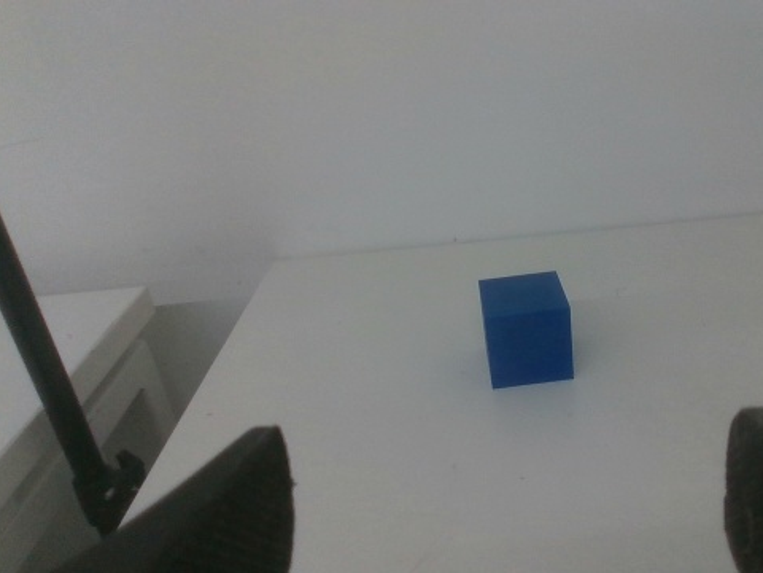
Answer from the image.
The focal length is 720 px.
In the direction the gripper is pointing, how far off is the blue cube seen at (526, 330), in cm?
About 28.2 centimeters, forward only.
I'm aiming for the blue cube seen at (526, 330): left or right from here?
For the blue cube seen at (526, 330), it's right.
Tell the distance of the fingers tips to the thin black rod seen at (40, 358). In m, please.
My estimate: 0.386 meters.
